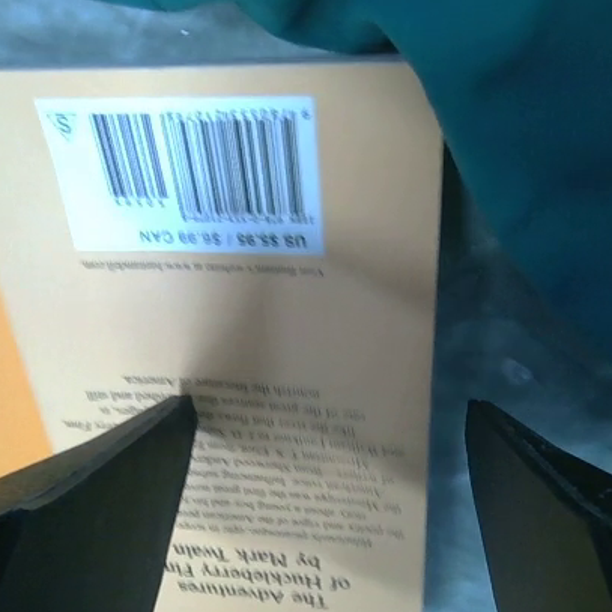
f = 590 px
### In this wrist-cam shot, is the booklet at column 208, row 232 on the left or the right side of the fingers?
Left.

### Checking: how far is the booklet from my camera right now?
12.6 cm.

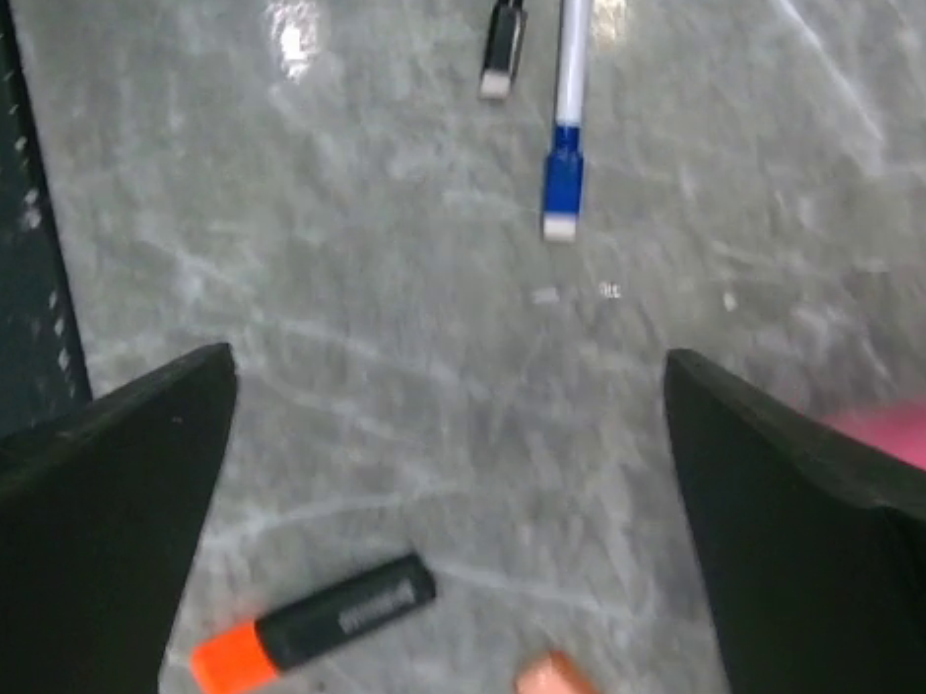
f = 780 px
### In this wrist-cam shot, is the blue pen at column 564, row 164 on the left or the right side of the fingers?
Right.

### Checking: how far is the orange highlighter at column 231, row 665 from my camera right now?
31.9 cm.

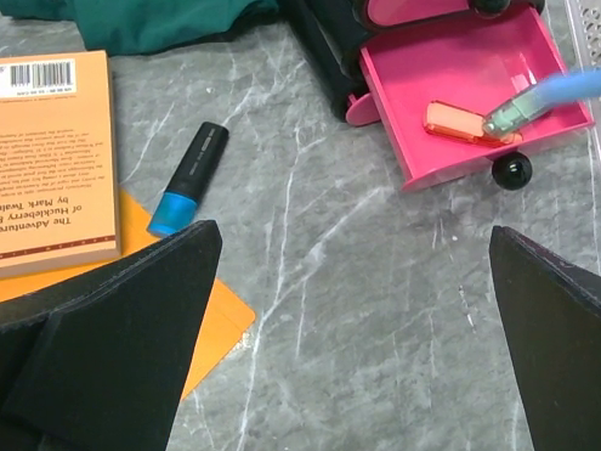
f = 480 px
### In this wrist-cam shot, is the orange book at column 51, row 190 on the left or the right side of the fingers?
Left.

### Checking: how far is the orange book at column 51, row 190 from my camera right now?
34.2 cm.

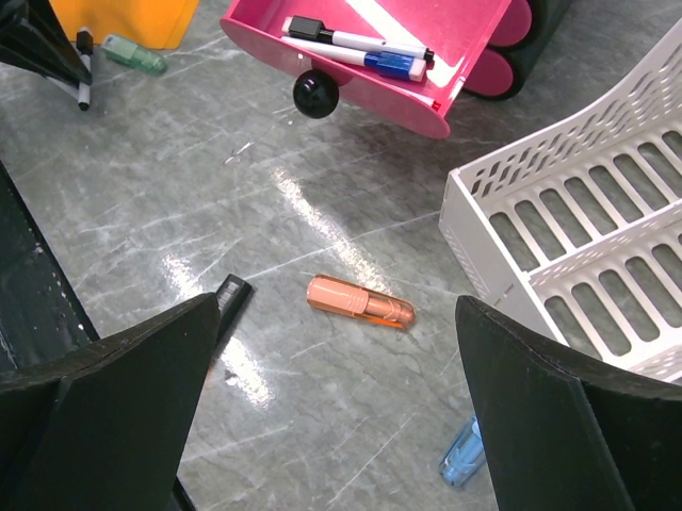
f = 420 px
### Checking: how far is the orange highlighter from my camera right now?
33.0 cm.

